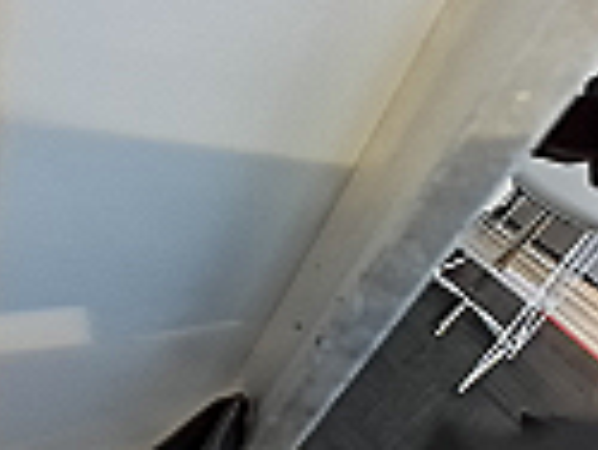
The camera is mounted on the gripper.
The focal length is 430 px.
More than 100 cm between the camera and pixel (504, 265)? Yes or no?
yes
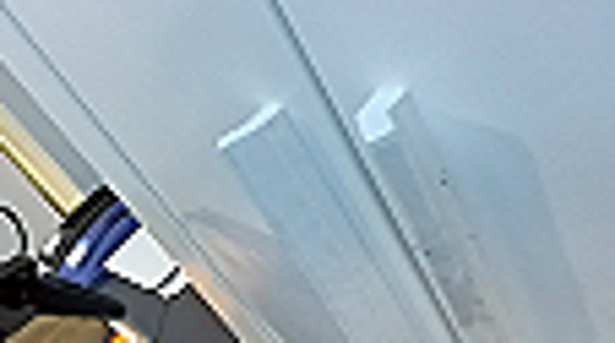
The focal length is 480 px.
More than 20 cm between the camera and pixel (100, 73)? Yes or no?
yes
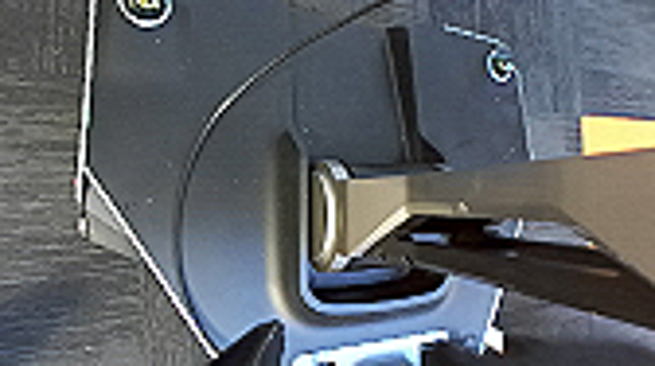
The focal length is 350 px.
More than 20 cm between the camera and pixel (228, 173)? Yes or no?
yes
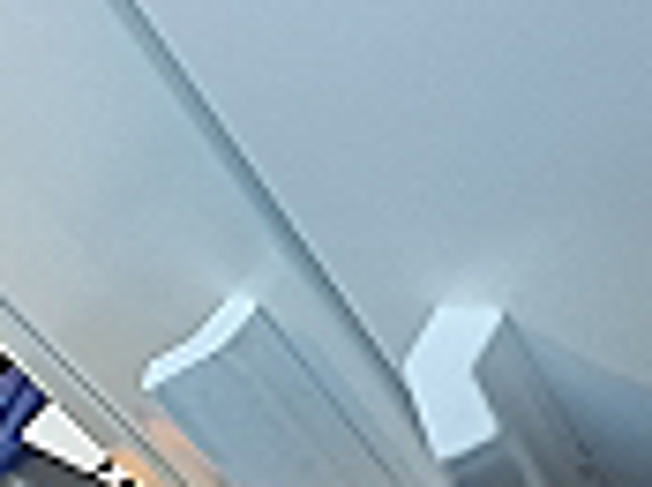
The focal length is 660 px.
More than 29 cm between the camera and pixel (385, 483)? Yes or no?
no
